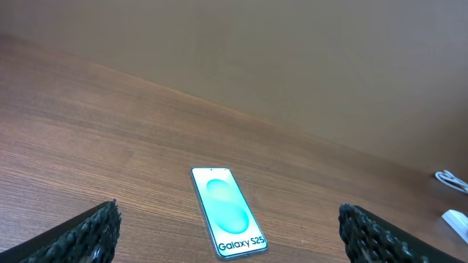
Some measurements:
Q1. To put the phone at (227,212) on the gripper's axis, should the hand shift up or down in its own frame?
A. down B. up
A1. A

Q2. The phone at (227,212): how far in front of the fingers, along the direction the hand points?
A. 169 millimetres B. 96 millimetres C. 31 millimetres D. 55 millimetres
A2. A

